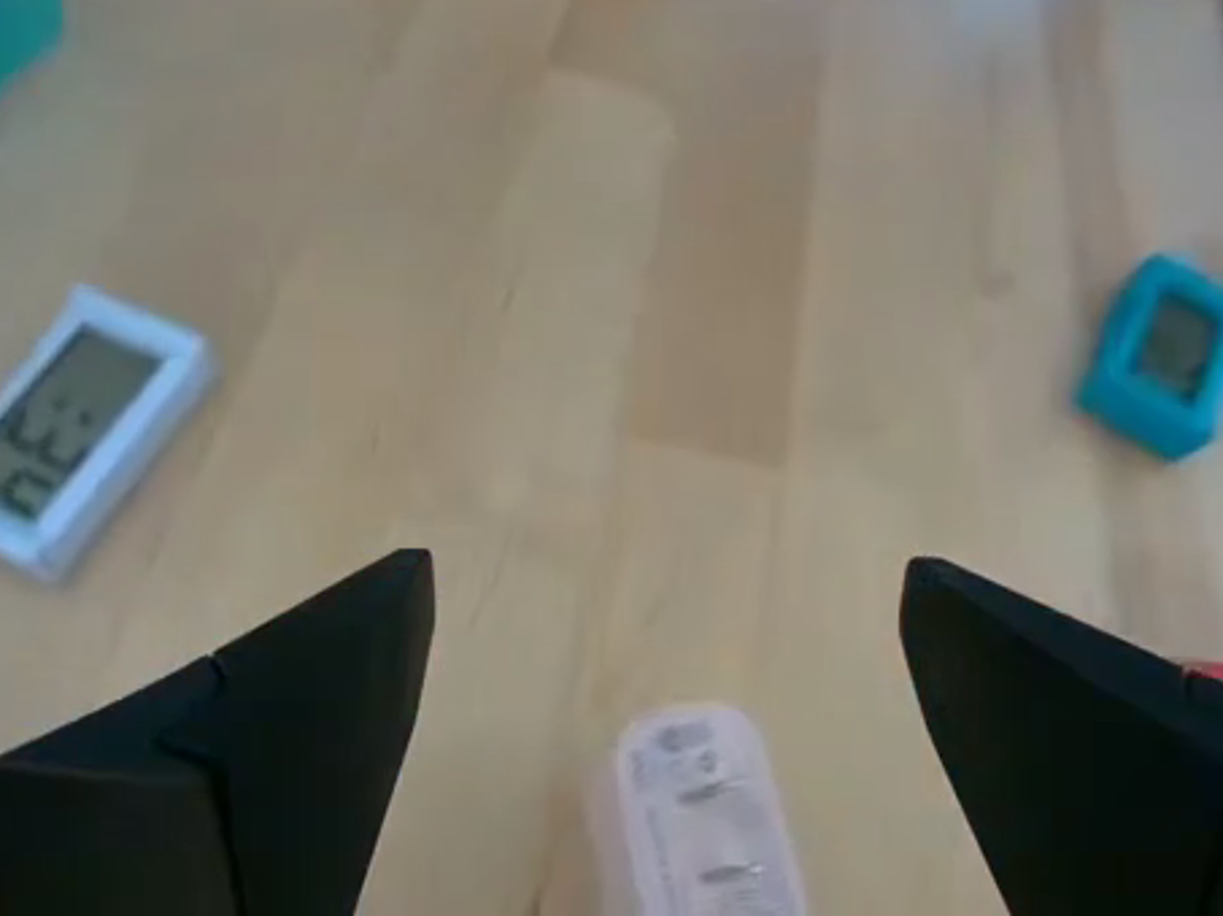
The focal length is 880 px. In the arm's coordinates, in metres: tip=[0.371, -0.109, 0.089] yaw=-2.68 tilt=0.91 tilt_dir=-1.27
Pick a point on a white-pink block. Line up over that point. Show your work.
White-pink block: pixel (684, 806)
Going straight down, the gripper lands at: (543, 749)
Error right in the image ≈ 0.018 m
Error up in the image ≈ -0.017 m
Image right, in the arm's axes = (cos(yaw), sin(yaw)) = (cos(-2.68), sin(-2.68)) = (-0.895, -0.445)
Image up, in the arm's axes = (-sin(yaw), cos(yaw)) = (0.445, -0.895)
Move = error right * image right + error up * image up = 0.018 * (-0.895, -0.445) + (-0.017) * (0.445, -0.895) = (-0.024, 0.007) m
Target = tip + move = (0.371, -0.109) + (-0.024, 0.007) = (0.347, -0.102) m
Length of the move = sqrt((-0.024)^2 + 0.007^2) = 0.025 m
Lined up to begin with (within 0.02 m)? 0.025 >= 0.02, so no
